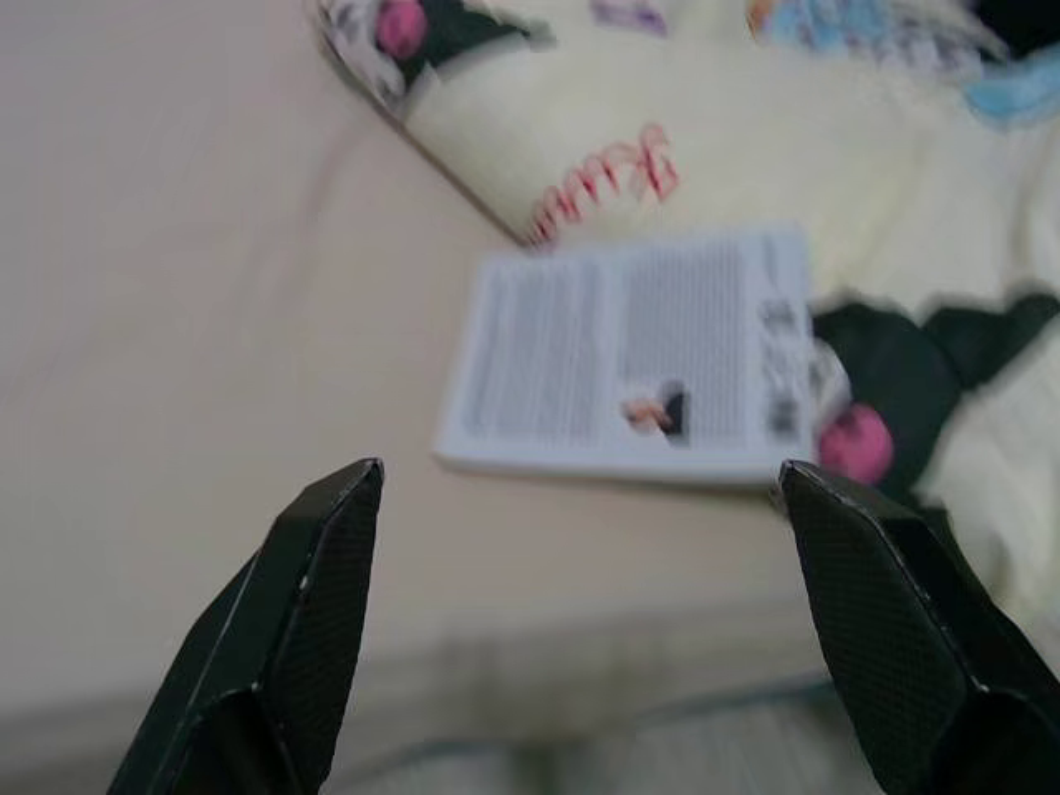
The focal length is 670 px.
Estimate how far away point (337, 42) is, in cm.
53.8
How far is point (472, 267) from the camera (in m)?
0.468
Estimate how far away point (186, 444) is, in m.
0.389
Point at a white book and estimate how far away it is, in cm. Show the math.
Pixel: (641, 360)
Opposite edges: (457, 364), (811, 354)
Span in the image = √((811 - 457)² + (364 - 354)²) = 354 px
Actual span ≈ 20.2 cm
Depth = focal length · actual span / span in the image = 670 · 20.2 / 354 = 38.2 cm
